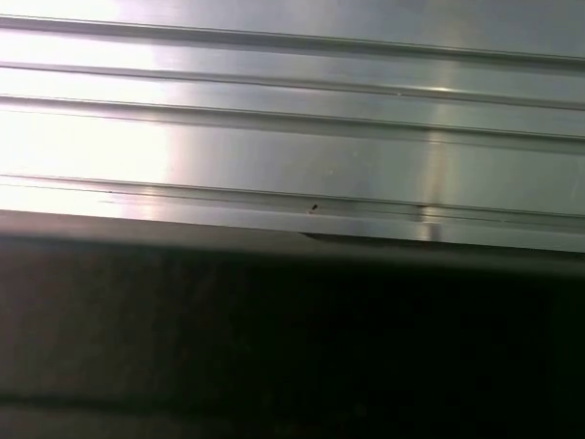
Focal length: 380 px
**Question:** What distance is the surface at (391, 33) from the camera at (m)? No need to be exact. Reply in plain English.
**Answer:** The distance between the lens and the surface at (391, 33) is 0.19 m.

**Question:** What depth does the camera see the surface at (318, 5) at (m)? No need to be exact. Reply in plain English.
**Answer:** From the viewpoint of this photo, the surface at (318, 5) is 0.19 m away.

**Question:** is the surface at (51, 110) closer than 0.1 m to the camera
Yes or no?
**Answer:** No.

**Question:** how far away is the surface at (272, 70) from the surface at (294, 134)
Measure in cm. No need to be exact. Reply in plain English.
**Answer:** Between the surface at (294, 134) and the surface at (272, 70), the distance is 3 cm.

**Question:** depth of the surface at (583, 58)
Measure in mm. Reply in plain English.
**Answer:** The surface at (583, 58) is at a depth of 193 mm.

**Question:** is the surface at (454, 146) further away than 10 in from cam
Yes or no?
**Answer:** No.

